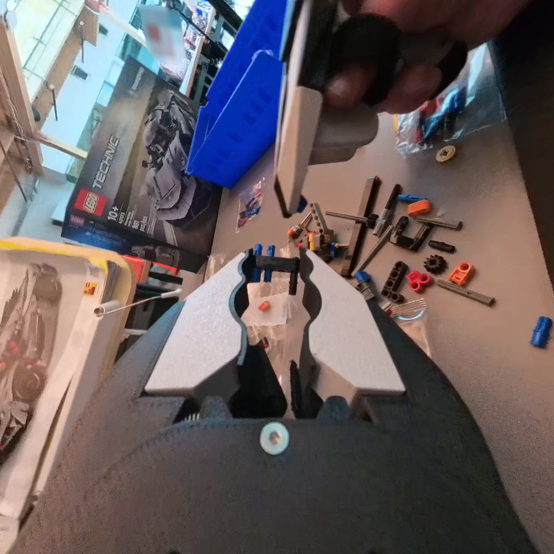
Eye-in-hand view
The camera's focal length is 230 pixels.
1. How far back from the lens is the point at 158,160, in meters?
0.505
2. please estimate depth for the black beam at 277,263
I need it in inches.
5.6
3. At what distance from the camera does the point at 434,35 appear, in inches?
5.3
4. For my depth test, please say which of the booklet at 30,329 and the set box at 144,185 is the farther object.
set box
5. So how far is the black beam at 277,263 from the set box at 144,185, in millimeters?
469
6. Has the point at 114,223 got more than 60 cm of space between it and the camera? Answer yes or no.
no
